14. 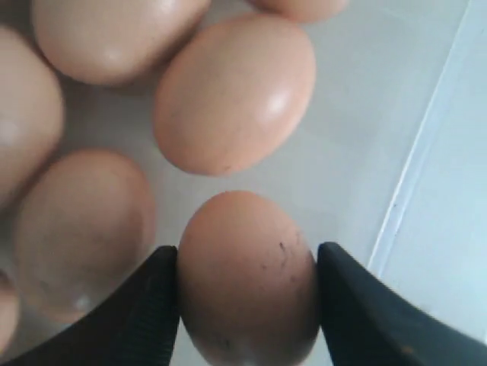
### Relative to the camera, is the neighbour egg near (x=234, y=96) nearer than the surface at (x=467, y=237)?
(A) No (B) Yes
(B)

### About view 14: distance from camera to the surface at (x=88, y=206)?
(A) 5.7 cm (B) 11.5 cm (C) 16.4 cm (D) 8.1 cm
(B)

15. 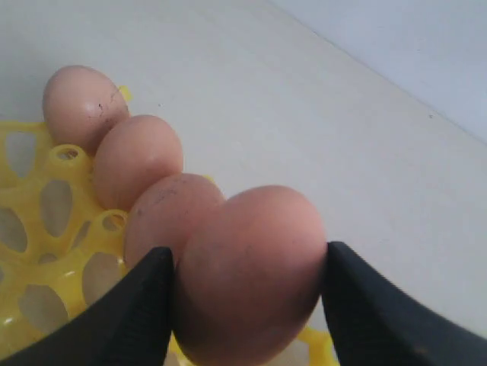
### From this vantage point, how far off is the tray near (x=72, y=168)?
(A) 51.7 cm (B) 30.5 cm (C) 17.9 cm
(C)

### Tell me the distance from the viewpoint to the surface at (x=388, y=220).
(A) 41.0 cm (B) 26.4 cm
(B)

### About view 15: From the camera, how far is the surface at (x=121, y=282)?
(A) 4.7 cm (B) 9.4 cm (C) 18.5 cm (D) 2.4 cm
(B)

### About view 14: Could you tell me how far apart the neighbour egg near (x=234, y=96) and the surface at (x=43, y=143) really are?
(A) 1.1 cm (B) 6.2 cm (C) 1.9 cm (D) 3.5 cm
(B)

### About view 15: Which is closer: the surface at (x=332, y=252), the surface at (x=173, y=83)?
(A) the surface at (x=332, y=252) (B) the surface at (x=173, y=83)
(A)

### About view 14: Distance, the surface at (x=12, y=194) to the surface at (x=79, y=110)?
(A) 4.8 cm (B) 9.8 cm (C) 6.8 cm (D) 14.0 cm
(A)

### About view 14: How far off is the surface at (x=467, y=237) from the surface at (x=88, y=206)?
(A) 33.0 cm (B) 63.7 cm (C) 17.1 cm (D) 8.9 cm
(C)

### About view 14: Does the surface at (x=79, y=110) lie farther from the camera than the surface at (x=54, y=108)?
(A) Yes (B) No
(A)

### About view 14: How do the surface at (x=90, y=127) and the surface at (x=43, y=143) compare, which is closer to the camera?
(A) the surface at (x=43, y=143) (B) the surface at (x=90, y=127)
(A)

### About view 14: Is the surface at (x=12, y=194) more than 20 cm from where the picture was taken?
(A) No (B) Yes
(A)

